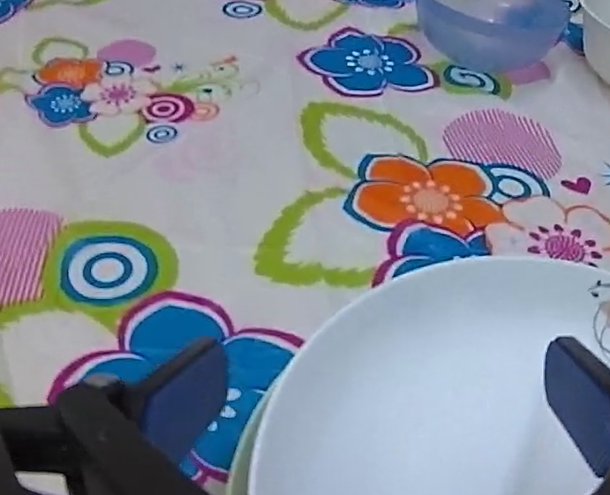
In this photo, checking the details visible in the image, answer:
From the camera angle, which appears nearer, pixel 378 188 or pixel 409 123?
pixel 378 188

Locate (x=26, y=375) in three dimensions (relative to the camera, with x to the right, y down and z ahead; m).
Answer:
(-0.098, 0.045, 0.212)

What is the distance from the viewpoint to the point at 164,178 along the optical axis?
0.954ft

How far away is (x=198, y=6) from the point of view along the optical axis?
41.8 centimetres

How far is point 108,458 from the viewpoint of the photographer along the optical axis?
0.081 m

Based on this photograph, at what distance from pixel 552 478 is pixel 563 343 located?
0.283ft

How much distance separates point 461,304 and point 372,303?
0.034 meters

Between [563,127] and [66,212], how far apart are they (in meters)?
0.266

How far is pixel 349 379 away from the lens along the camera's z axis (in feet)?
0.643

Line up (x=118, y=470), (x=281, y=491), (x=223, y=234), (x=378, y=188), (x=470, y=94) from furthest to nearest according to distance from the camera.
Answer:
(x=470, y=94), (x=378, y=188), (x=223, y=234), (x=281, y=491), (x=118, y=470)

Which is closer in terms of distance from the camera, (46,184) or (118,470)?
(118,470)

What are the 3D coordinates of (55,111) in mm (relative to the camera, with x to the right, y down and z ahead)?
(-133, -67, 322)

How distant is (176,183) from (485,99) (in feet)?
0.606

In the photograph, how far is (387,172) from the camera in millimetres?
305

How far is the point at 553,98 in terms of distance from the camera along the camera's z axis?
14.48 inches

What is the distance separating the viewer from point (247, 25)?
40.4 cm

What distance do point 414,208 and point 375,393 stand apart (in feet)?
0.365

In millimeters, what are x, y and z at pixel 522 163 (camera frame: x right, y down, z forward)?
(110, -42, 319)

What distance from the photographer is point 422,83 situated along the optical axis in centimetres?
36.7

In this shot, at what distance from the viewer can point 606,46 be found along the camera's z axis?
360 millimetres

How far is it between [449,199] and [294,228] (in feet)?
0.245

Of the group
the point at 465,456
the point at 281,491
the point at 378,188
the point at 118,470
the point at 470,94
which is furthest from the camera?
the point at 470,94

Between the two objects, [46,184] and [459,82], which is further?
[459,82]
